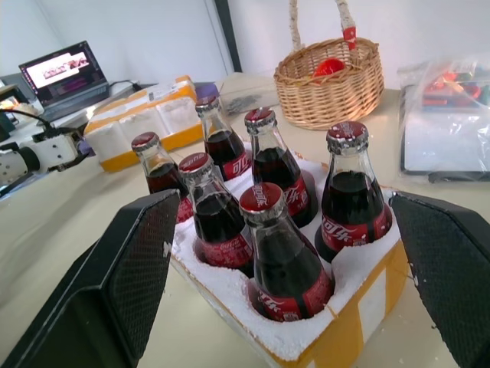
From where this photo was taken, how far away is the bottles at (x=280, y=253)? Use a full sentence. Along the camera's viewing axis, the bottles at (x=280, y=253) is 17.5cm out.
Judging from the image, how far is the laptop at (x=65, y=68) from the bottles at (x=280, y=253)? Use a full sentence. As the crow flies, the laptop at (x=65, y=68) to the bottles at (x=280, y=253) is 169.4cm.
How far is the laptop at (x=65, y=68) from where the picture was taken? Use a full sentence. The distance between the lens and the laptop at (x=65, y=68) is 148.1cm.
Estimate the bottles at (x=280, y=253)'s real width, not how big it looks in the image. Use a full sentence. A gripper closing on the bottles at (x=280, y=253) needs an opening of about 3.6cm.
